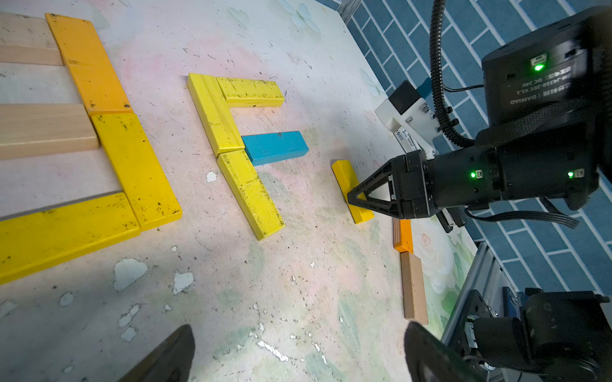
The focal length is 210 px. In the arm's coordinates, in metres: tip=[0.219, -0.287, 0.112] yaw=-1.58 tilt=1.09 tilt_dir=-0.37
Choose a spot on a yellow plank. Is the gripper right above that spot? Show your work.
Yellow plank: at (124, 141)
Where the gripper would land: (227, 329)
Gap right in the image: about -0.104 m
Gap up in the image: about 0.120 m
Image right, in the arm's axes = (cos(yaw), sin(yaw)) = (cos(-1.58), sin(-1.58)) = (-0.009, -1.000)
Image up, in the arm's axes = (-sin(yaw), cos(yaw)) = (1.000, -0.009)
Move = gap right * image right + gap up * image up = -0.104 * (-0.009, -1.000) + 0.120 * (1.000, -0.009) = (0.121, 0.103) m
New position = tip + move = (0.219, -0.287) + (0.121, 0.103) = (0.340, -0.184) m
Distance to move = sqrt(0.121^2 + 0.103^2) = 0.159 m
Lined up (within 0.02 m)? 0.159 >= 0.02, so no
